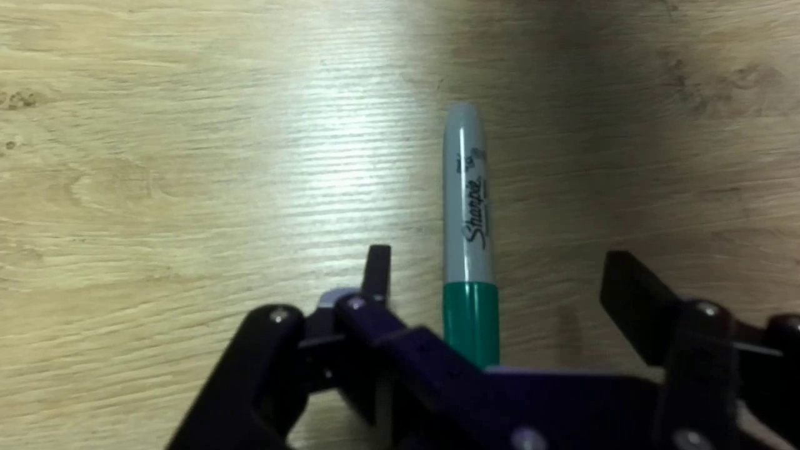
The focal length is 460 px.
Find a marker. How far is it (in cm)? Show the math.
Pixel: (470, 289)
Opposite edges: (444, 236), (490, 234)
Size in pixels = √((490 − 444)² + (236 − 234)²) = 46 px
Physical size ≈ 2.0 cm
Depth = focal length × physical size / size in pixels = 460 × 2.0 / 46 = 20.0 cm
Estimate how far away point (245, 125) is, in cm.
22.1
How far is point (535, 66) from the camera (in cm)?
24.1
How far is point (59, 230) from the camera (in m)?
0.200
